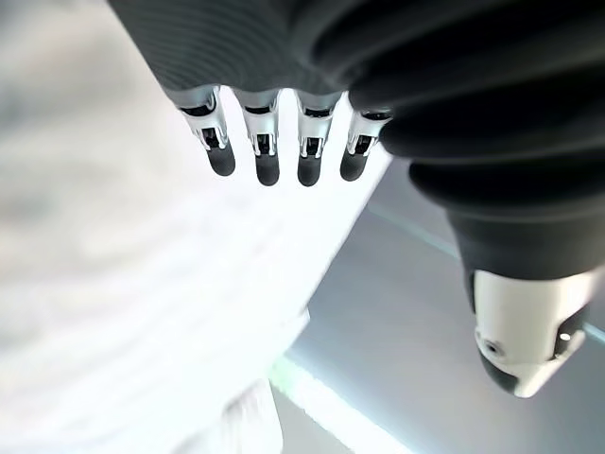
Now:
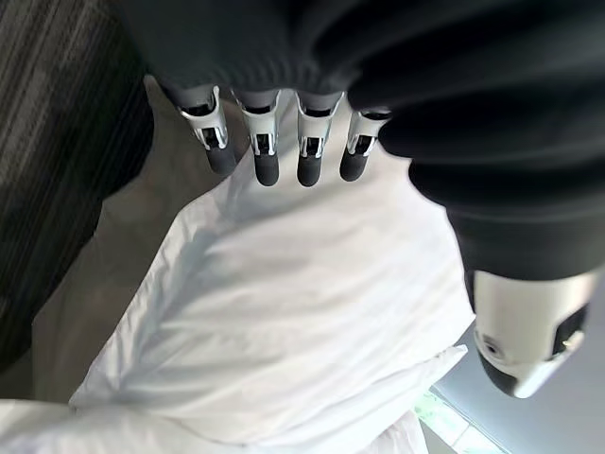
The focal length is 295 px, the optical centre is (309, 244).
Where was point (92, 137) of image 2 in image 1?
out of view
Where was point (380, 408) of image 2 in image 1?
[212, 379]
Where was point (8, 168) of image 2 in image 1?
out of view
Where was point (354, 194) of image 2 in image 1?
[115, 119]
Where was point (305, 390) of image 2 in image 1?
[82, 372]
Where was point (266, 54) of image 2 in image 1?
on the gripper
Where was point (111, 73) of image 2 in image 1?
out of view
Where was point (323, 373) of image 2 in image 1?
[111, 349]
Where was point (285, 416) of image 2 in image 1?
[52, 408]
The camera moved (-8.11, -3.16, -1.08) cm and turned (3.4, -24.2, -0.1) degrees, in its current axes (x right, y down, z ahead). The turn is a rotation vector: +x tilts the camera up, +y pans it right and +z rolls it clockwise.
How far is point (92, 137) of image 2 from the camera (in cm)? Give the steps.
Match in image 1: out of view, so can't triangulate
Depth: about 71.6 cm
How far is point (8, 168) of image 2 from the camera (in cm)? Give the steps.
Match in image 1: out of view, so can't triangulate
Depth: about 62.6 cm
